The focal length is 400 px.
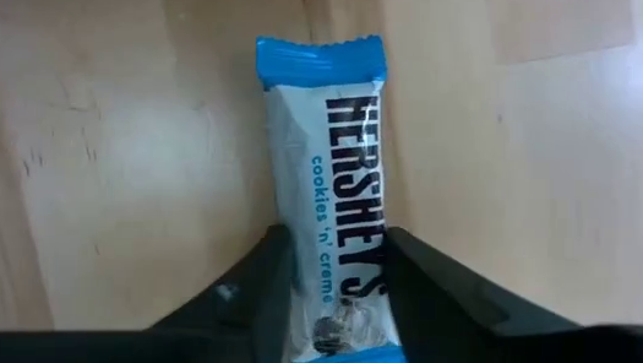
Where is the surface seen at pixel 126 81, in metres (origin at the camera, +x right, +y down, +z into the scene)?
(-0.043, -0.022, 0.087)

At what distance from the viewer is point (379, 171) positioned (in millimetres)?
86

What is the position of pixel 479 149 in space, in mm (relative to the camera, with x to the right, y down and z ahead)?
(39, -8, 99)

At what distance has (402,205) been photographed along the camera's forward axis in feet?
0.322

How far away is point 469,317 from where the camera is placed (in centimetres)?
6.4

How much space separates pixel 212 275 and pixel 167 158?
0.096 feet

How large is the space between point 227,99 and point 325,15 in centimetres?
3.0

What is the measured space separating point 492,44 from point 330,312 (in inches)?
2.90

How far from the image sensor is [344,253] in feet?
0.287

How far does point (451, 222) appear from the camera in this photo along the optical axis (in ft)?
0.329

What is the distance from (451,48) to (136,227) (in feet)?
0.279

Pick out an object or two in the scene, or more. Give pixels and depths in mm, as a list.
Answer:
- light blue candy bar (334, 209): 86 mm

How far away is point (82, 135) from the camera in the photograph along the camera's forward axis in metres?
0.087

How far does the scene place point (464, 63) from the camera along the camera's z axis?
0.097 meters

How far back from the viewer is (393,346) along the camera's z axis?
0.091m
